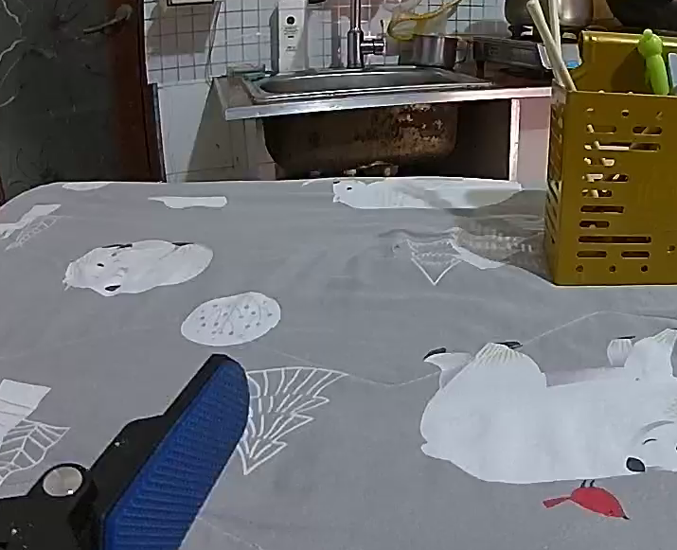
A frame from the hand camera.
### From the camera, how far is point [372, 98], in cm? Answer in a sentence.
Measured from the camera, point [372, 98] is 109.9 cm away.

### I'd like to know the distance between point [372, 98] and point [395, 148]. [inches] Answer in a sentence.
Point [372, 98] and point [395, 148] are 6.7 in apart.

